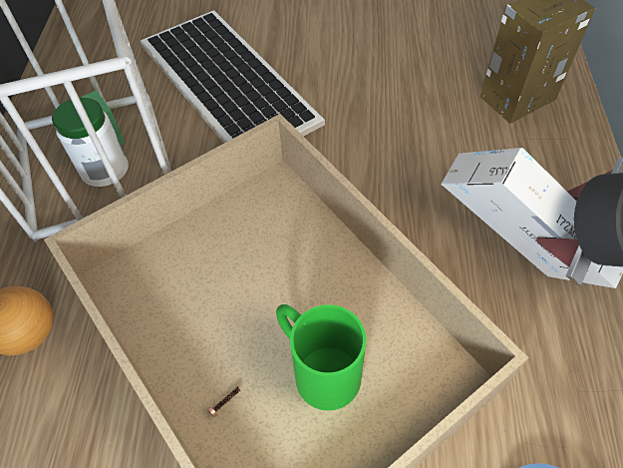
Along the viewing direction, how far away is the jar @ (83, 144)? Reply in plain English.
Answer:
Estimated at 67.5 centimeters.
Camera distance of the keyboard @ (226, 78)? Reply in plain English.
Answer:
The camera is 83.0 centimeters from the keyboard @ (226, 78).
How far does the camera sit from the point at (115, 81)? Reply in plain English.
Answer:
It's about 85.6 centimeters away.
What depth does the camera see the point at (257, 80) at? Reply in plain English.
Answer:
I'd say 82.6 centimeters.
